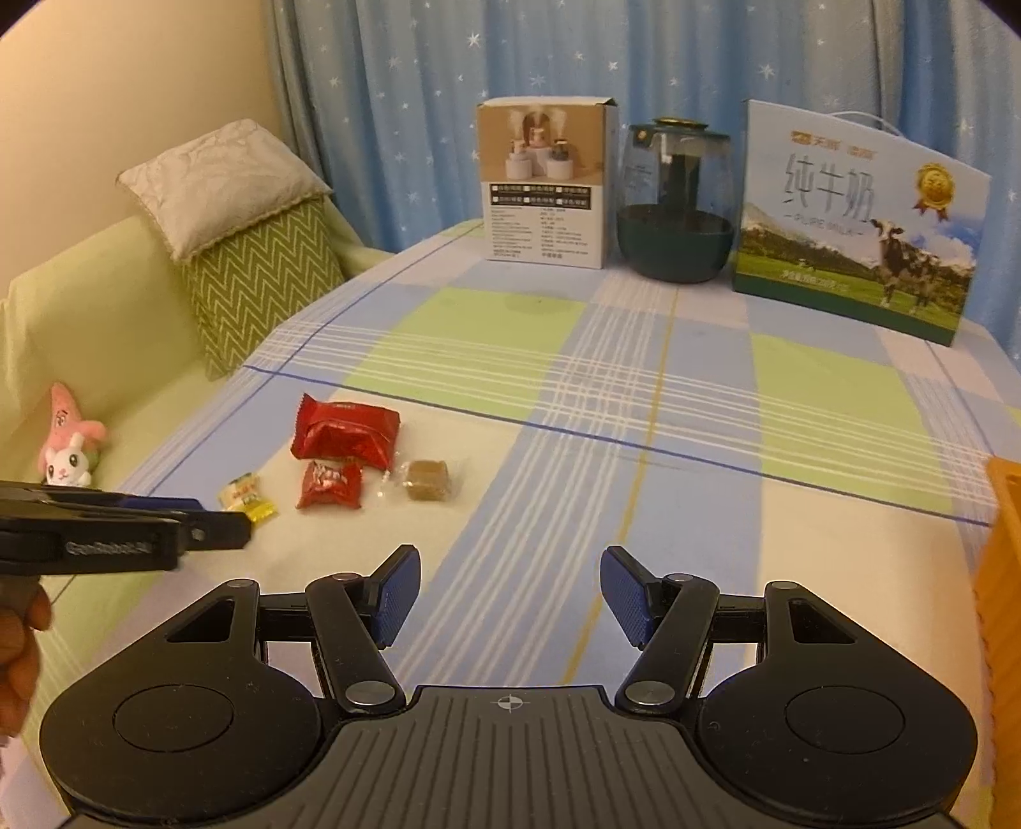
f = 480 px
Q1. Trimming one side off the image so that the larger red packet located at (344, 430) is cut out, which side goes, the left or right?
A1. left

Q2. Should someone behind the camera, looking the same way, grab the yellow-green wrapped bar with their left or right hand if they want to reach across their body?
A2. right

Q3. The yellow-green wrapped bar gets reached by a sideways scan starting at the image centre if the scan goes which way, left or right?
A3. left

